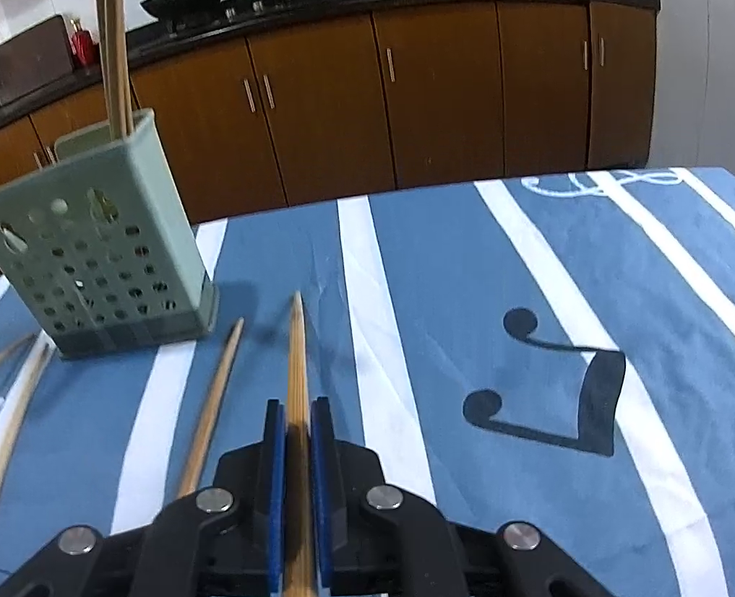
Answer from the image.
Which one is closer to the lens, the green holder at pixel <97, 268> or the spot at pixel <489, 509>, in this image?
It looks like the spot at pixel <489, 509> is nearer.
Range to the spot at pixel <73, 268>, in centimeters?
Around 23.1 cm.
what depth is the spot at pixel <584, 385> at
Give it in centimeters.
Roughly 22.1 cm from the viewpoint.
Between the spot at pixel <145, 182> and the spot at pixel <212, 4>, which is at greater depth?
The more distant is the spot at pixel <212, 4>.
what is distance between the green holder at pixel <97, 268> and the spot at pixel <212, 4>
Give it in centimeters.
Somewhere around 141.8 cm.
How far off is the spot at pixel <489, 509> from the spot at pixel <73, 268>, in centimeters?
I'd say 26.8 cm.
What's the camera depth reading for the spot at pixel <220, 519>, in centimeters?
Estimated at 6.6 cm.
Check: the spot at pixel <217, 139> nearer than 220 cm to camera? Yes or no?
Yes.
